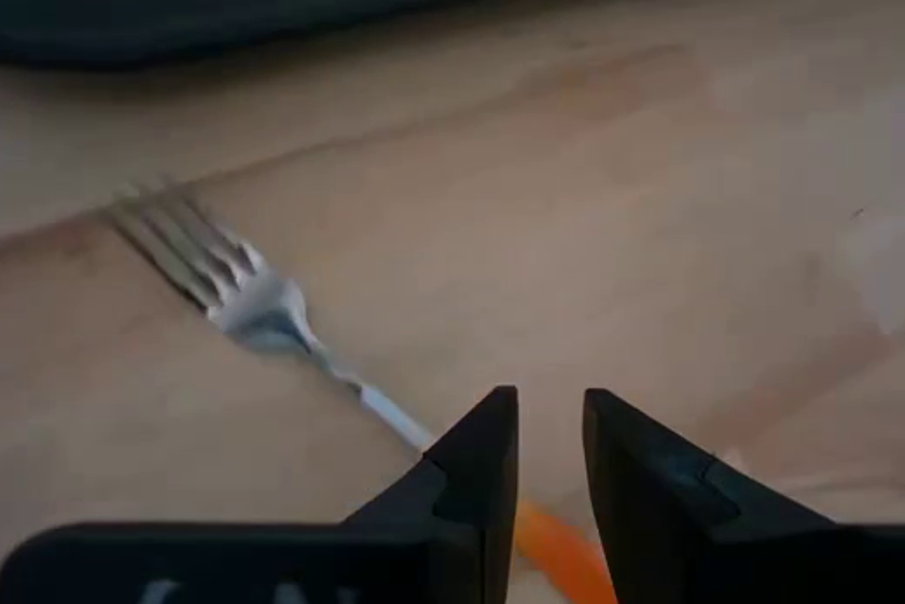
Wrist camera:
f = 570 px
Quick one: lateral offset from the jaws to the fork @ (251, 305)?

Looks like 3.1 inches to the left.

Distance the end effector must still advance to draw level with the fork @ (251, 305)?

Around 1.9 inches forward.

